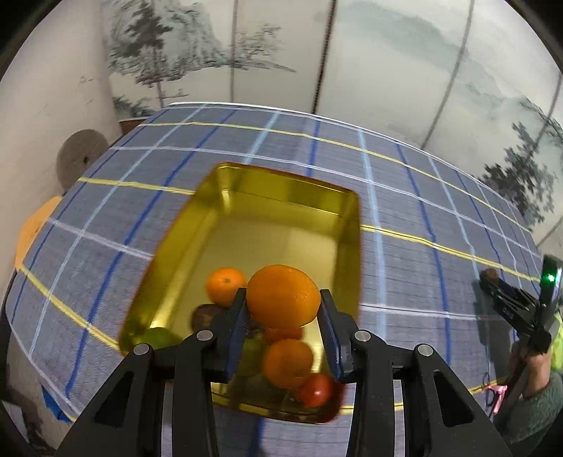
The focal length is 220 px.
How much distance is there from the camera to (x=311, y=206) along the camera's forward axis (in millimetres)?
274

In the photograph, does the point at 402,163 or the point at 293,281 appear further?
the point at 402,163

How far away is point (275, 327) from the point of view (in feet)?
0.314

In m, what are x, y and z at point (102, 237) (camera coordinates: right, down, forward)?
(-0.243, -0.001, 0.219)

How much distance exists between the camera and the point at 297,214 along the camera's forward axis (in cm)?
27.0

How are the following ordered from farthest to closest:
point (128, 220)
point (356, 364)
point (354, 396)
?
point (128, 220) → point (354, 396) → point (356, 364)

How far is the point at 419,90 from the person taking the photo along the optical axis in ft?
1.793

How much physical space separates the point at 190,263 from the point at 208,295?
0.172 ft

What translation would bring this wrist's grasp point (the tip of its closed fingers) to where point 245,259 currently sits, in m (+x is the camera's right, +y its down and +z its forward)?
(-0.039, -0.011, 0.095)

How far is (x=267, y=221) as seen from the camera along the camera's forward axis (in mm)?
259

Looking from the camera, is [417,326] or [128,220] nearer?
[417,326]

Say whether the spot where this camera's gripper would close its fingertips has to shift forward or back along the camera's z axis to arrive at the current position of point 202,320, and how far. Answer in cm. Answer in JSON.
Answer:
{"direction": "forward", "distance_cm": 2.8}

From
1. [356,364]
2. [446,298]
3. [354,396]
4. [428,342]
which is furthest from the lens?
[446,298]

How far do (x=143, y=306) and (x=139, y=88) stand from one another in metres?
1.471

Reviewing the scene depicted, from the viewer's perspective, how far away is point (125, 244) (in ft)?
0.717

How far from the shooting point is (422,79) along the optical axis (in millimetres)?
506

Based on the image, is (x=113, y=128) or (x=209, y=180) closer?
(x=209, y=180)

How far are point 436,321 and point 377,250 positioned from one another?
0.121 m

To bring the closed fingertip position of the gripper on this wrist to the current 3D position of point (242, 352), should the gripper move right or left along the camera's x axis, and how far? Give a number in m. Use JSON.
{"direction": "left", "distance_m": 0.029}

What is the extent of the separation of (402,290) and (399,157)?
33.3cm

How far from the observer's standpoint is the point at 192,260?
217 millimetres

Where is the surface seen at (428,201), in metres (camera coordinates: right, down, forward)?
(0.272, -0.068, 0.331)

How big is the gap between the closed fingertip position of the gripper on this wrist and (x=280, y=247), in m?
0.112

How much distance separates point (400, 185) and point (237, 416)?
41.3cm

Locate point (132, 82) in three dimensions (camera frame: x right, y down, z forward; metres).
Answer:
(-0.954, -0.993, 0.848)

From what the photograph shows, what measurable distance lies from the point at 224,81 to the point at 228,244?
41.49 inches

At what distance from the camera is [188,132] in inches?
15.01
